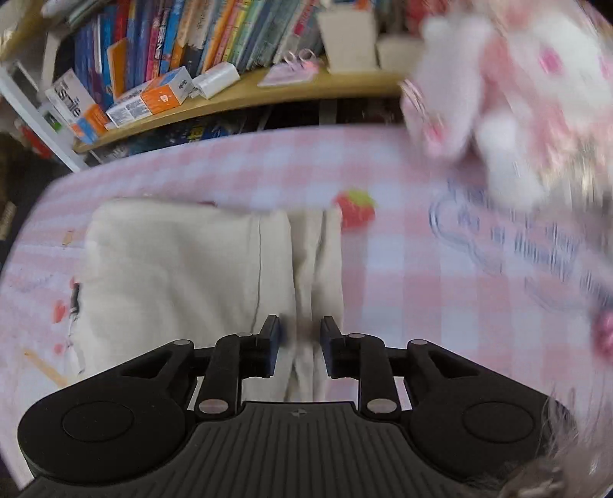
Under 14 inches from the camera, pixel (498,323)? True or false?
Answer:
True.
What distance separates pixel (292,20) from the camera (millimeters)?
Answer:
246 millimeters.
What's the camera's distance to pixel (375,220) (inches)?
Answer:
8.3 inches.
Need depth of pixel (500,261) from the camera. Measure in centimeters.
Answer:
16.5 centimeters.
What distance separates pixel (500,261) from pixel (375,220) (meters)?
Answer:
0.101 meters.
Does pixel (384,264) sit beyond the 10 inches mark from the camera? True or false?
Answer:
False.
